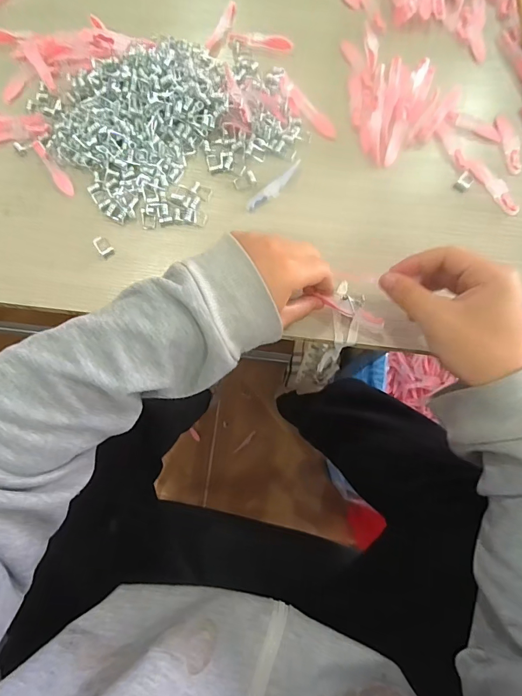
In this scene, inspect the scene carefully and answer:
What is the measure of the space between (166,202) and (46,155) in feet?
0.501

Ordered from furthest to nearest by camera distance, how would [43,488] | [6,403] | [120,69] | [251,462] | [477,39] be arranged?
1. [251,462]
2. [477,39]
3. [120,69]
4. [43,488]
5. [6,403]

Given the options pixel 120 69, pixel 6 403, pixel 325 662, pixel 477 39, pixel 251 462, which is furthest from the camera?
pixel 251 462

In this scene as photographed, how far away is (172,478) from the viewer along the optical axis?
1.080 meters

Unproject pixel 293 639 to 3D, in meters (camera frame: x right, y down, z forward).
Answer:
(0.029, 0.271, 0.369)

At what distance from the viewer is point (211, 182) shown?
0.435 m

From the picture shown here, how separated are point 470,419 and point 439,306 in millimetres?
95

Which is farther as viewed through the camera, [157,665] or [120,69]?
[120,69]

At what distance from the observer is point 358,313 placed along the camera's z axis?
377 mm

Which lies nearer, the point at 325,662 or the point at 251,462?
the point at 325,662

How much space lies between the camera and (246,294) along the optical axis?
308 mm

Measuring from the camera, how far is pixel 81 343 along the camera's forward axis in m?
0.290

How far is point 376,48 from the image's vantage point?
0.482 meters

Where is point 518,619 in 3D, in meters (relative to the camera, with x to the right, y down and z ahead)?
(0.199, 0.211, 0.316)

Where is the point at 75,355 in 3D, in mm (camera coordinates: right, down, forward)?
(-137, 6, 284)

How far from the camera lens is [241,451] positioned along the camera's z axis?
1.111 meters

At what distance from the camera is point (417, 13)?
0.494 m

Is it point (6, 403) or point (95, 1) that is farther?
point (95, 1)

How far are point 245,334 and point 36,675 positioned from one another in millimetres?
264

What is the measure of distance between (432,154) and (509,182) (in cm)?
8.9

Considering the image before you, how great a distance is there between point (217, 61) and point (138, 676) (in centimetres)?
60.1

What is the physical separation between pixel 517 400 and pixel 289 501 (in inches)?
34.87

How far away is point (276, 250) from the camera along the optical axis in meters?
0.317
